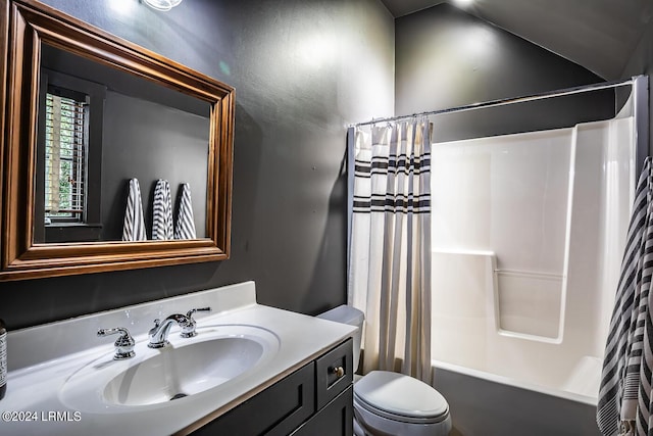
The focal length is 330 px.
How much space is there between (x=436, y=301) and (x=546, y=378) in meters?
0.82

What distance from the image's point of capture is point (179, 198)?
4.00 ft

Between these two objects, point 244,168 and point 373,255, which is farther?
point 373,255

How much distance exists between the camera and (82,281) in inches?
37.7

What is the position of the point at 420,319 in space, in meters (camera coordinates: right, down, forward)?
(0.53, 0.57, 1.89)

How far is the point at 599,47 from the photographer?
184cm

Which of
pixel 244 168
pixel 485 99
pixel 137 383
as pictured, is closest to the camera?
pixel 137 383

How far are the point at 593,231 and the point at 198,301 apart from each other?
7.75 feet

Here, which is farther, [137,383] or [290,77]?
[290,77]

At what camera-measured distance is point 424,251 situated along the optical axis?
6.17ft

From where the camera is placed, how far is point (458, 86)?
2.56 meters

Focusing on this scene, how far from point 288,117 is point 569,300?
6.96 feet

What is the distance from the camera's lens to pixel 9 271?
2.65 feet

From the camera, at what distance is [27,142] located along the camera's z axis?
0.84 metres

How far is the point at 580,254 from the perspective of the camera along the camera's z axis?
2164mm

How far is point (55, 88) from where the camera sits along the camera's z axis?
91 centimetres

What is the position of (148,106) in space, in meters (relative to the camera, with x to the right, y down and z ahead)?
(-0.60, -0.38, 1.13)

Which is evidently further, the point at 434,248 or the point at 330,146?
the point at 434,248

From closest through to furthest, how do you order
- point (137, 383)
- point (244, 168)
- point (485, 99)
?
point (137, 383) < point (244, 168) < point (485, 99)

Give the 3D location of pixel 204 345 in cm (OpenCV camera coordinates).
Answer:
(-41, 42, 111)

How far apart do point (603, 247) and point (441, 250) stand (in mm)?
988

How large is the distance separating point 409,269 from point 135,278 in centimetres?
138

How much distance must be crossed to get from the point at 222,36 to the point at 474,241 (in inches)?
84.1
